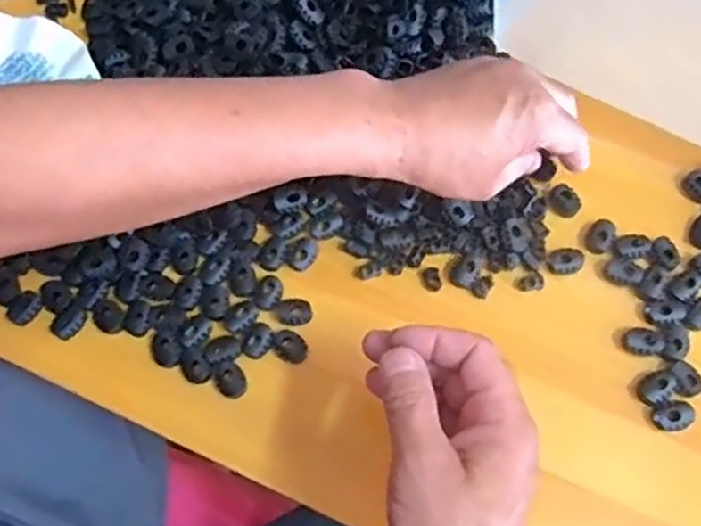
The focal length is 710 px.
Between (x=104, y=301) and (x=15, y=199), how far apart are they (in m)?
0.152

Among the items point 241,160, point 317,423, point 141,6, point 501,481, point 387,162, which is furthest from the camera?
point 141,6

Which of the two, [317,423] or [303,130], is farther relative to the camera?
[317,423]

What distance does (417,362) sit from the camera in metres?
0.338

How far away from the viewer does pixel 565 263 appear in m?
0.445

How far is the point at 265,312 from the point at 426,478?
0.576 feet

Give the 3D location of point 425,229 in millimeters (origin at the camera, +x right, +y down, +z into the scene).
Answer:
(48, -21, 454)

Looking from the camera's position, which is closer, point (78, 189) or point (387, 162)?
point (78, 189)

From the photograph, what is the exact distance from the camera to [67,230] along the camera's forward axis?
1.086 ft

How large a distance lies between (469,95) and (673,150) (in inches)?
7.18

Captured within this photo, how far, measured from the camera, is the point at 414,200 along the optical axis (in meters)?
0.453

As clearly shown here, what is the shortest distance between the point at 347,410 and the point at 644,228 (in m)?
0.223

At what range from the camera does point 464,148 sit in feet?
1.224

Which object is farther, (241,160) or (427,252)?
(427,252)

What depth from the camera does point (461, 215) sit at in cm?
44.5

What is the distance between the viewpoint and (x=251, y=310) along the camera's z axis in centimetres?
43.9

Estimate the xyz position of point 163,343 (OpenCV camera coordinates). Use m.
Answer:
(-0.114, 0.049, 0.432)

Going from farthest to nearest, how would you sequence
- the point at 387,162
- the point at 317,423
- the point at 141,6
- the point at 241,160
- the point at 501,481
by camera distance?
the point at 141,6
the point at 317,423
the point at 387,162
the point at 241,160
the point at 501,481

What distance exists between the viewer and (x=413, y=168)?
37.5 cm

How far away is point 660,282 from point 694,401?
0.074 metres

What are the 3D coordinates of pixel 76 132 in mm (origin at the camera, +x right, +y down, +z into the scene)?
(-119, -57, 308)

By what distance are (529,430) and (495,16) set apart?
30.2 centimetres

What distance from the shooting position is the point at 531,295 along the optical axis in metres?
0.445
